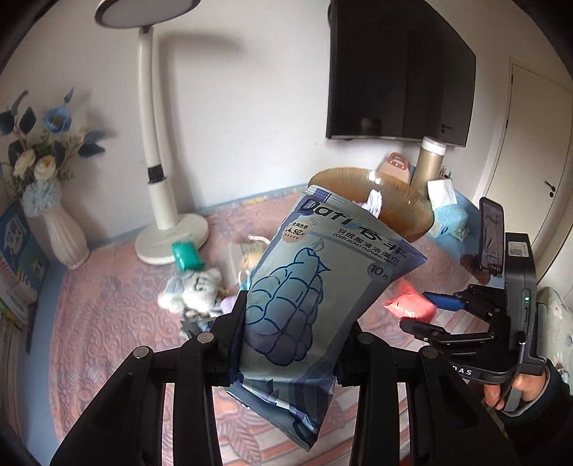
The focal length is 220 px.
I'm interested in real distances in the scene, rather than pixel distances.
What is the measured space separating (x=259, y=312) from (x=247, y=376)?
0.03 meters

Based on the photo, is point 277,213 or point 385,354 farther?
point 277,213

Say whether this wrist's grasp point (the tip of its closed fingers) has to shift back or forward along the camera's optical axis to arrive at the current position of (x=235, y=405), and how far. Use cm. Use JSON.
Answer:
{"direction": "forward", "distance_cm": 5.9}

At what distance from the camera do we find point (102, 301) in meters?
0.27

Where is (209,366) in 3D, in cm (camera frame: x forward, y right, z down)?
(6.6, -2.7, 4.5)

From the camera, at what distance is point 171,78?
0.30 m

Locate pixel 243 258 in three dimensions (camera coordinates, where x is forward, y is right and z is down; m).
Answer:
(0.324, -0.061, 0.029)

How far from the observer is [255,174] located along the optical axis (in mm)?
530

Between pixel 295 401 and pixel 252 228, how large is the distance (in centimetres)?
37.7

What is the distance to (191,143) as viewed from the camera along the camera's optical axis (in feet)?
1.35

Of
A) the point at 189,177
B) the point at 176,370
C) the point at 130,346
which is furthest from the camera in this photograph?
the point at 189,177

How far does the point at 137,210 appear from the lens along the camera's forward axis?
16.83 inches

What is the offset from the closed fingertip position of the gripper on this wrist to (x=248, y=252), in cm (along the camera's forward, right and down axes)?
(19.7, -5.5, -1.5)

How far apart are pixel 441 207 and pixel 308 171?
1.231 ft

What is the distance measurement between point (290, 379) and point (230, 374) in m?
0.02

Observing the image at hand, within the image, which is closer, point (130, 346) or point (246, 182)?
point (130, 346)

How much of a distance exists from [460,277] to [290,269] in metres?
0.41

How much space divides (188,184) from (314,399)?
493mm

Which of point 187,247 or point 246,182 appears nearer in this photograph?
point 187,247

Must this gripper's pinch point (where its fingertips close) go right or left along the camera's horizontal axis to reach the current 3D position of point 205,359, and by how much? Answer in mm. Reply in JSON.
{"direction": "left", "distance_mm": 28}

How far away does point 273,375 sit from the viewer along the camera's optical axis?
73 mm

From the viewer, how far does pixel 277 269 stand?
0.323ft

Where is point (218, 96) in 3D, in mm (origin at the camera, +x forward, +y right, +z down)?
(375, -138, -299)

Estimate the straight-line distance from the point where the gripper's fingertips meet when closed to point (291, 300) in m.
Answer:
0.04

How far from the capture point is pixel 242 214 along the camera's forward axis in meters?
0.47

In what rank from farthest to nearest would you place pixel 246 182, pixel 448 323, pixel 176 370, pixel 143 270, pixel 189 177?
pixel 246 182 > pixel 189 177 > pixel 143 270 > pixel 448 323 > pixel 176 370

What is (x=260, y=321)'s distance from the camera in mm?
86
